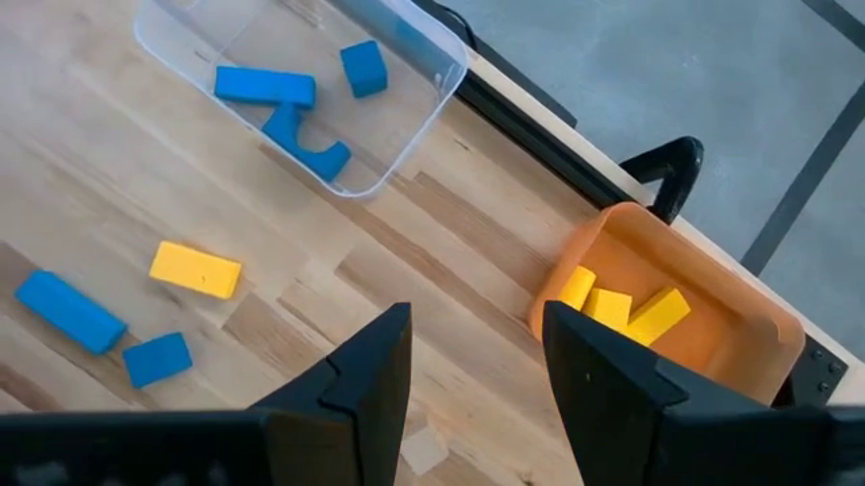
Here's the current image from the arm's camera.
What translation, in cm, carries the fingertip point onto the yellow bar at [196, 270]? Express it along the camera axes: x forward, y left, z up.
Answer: (23.3, 20.2, -0.2)
